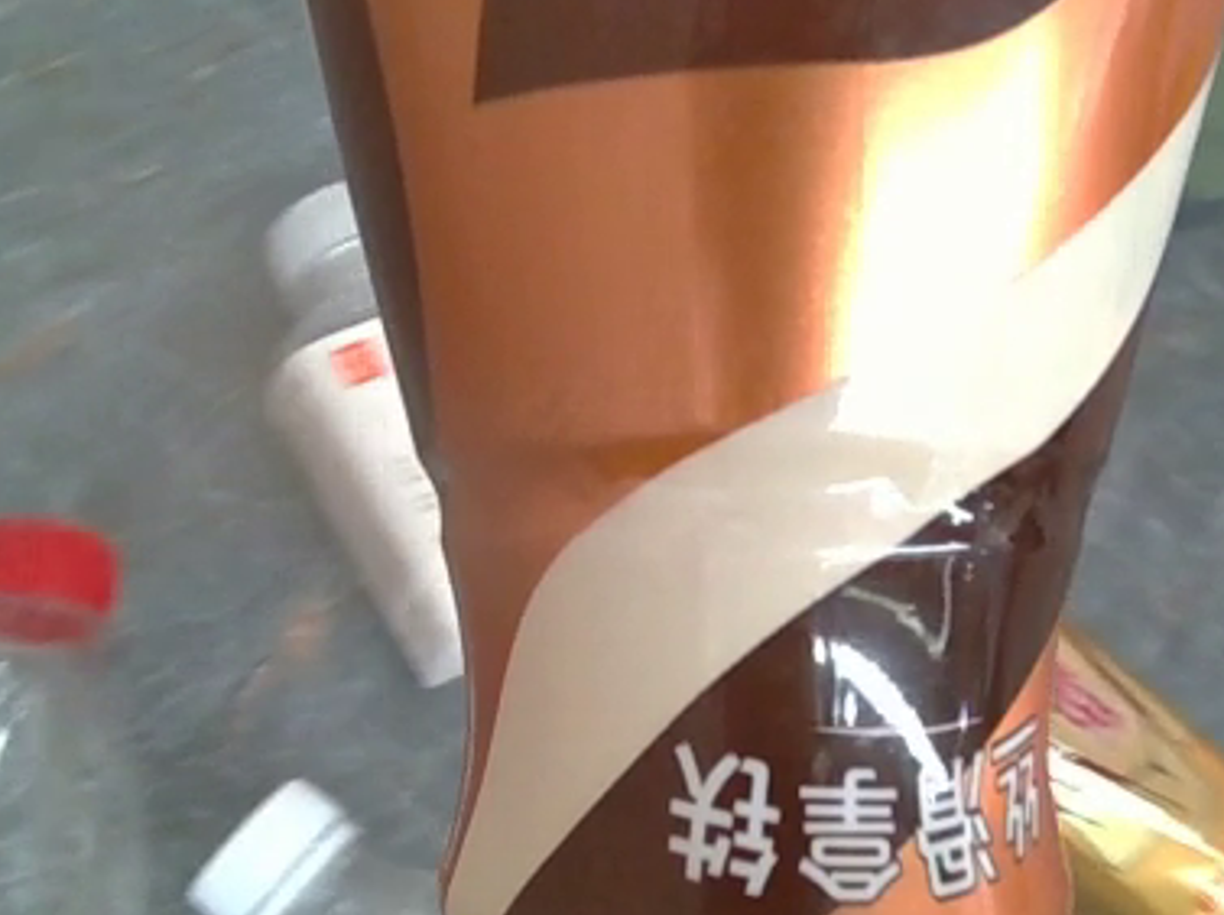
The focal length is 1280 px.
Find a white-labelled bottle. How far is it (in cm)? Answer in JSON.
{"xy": [339, 410], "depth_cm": 30.1}
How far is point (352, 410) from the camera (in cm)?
30.1
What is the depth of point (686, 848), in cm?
6.5
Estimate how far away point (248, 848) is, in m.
0.253
